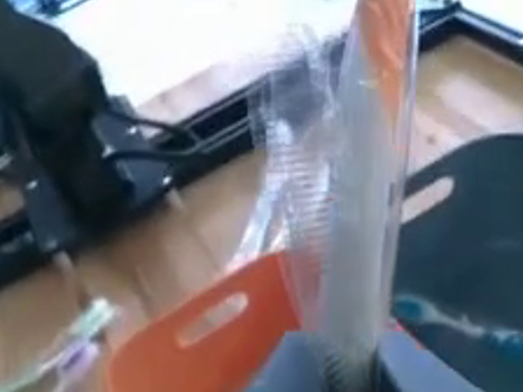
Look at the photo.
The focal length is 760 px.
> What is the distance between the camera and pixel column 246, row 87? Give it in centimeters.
74.2 centimeters
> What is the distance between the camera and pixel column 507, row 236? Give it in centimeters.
48.2 centimeters
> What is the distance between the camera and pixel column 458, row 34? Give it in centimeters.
70.5 centimeters
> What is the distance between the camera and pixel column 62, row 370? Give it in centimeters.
53.1 centimeters
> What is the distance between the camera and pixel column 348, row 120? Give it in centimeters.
9.3 centimeters
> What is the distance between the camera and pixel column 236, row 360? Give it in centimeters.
45.8 centimeters
